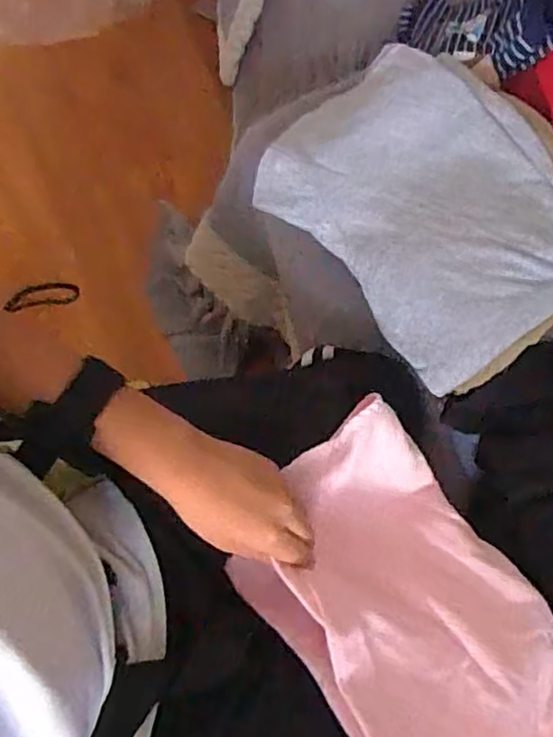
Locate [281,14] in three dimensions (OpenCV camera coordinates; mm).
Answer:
(10, -483, 884)

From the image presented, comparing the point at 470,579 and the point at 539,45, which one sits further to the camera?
the point at 539,45

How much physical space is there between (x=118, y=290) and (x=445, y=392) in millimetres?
700

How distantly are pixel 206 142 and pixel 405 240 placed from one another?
0.73 metres

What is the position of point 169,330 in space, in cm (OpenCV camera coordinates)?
(-16.3, -5.9, 102.1)

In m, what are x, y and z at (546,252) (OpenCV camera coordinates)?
(0.209, -0.089, 0.482)

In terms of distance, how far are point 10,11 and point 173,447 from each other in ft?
3.83

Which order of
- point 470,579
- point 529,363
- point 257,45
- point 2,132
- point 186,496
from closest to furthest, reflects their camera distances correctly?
point 186,496 → point 470,579 → point 529,363 → point 257,45 → point 2,132

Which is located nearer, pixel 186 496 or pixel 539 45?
pixel 186 496

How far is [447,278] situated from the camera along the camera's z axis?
479 millimetres

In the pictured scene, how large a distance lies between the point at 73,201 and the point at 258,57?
1.311 ft

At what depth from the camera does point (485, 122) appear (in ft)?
1.74

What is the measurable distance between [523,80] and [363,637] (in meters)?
0.51

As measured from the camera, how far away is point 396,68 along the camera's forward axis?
0.57 metres

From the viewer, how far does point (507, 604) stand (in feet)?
1.40

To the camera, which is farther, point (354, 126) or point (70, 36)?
point (70, 36)

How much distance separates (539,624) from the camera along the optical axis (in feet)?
1.37

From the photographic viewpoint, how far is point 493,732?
38.8 cm

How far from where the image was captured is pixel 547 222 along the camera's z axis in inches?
19.46

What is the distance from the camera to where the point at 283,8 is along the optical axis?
874 millimetres

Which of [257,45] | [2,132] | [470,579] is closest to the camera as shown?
[470,579]

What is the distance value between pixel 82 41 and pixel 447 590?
121.0 centimetres

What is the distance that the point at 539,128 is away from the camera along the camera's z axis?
0.53 meters
